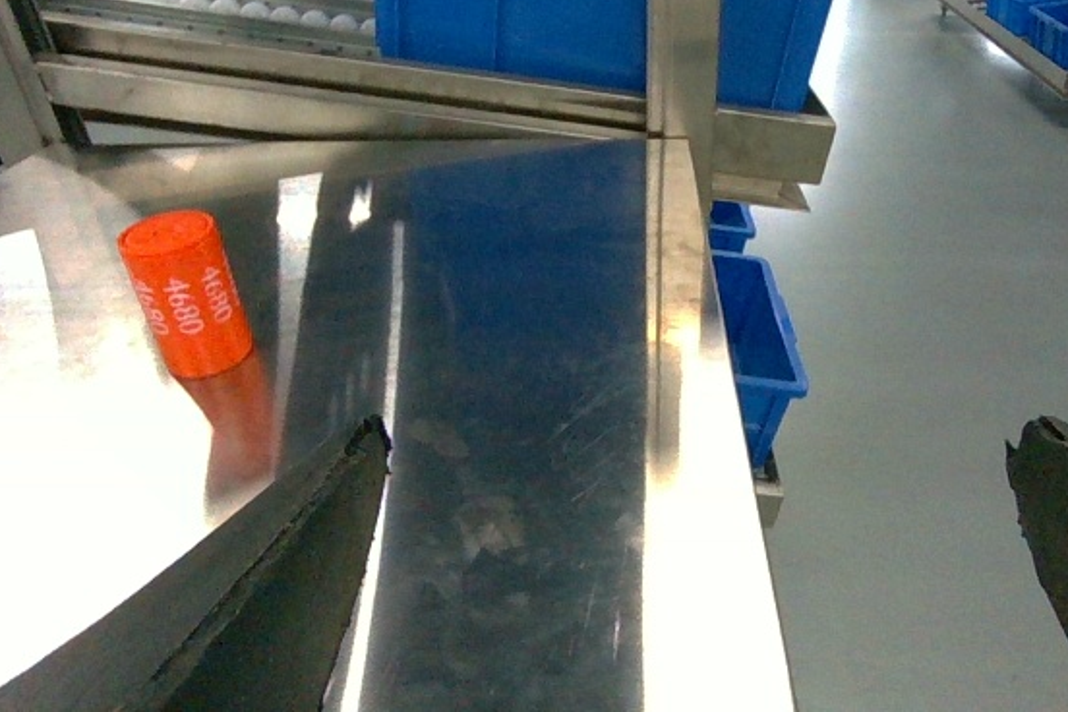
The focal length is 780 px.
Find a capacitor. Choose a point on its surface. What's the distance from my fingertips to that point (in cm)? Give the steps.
Where the fingertips would meet: at (692, 441), depth ≈ 10.1 cm
Capacitor: at (186, 295), depth ≈ 40.4 cm
Ahead = object depth - fingertip depth = 40.4 - 10.1 = 30.3 cm
Right of the fingertips ≈ -23.9 cm
Down from the fingertips ≈ -0.8 cm
Distance = √(ahead² + right² + down²) = √(30.3² + (-23.9)² + (-0.8)²) = 38.6 cm
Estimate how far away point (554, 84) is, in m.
0.772
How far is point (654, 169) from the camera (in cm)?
68.1
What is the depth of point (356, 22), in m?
0.965
